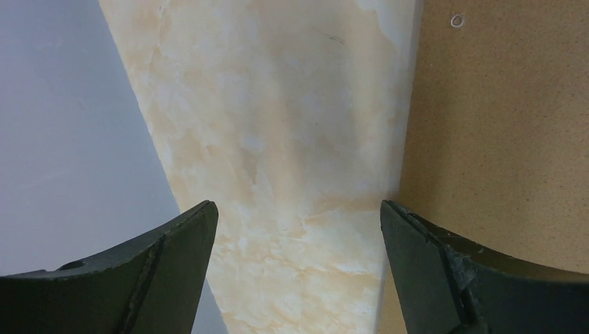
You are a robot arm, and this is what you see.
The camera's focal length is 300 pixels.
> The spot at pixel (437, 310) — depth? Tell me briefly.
I'd say 89 millimetres.
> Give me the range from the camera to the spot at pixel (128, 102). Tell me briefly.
The camera is 237 millimetres from the spot at pixel (128, 102).
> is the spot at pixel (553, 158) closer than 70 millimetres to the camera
no
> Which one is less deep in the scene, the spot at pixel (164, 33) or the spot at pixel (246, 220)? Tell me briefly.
Closer: the spot at pixel (164, 33)
